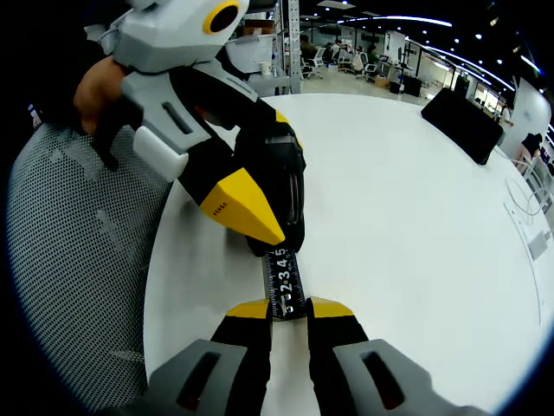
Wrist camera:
Input: How far does the surface at <321, 310> lie from the point of view of this shot, in millimeters? Use a full sentence.
Output: The distance between the lens and the surface at <321, 310> is 87 millimetres.
Input: Answer this for the image: the surface at <401, 309> closer to the camera than the surface at <167, 184>? Reply YES or NO.
Output: YES
Input: Which is nearer to the camera, would you say: the surface at <308, 136> or the surface at <289, 278>? Use a full sentence.
Output: Out of the surface at <308, 136> and the surface at <289, 278>, closest to the camera is the surface at <289, 278>.
Input: which is deeper the surface at <208, 243> or the surface at <389, 316>
Use a full sentence.
Output: Checking the surface at <208, 243> against the surface at <389, 316>, the farther from the camera turns out to be the surface at <208, 243>.
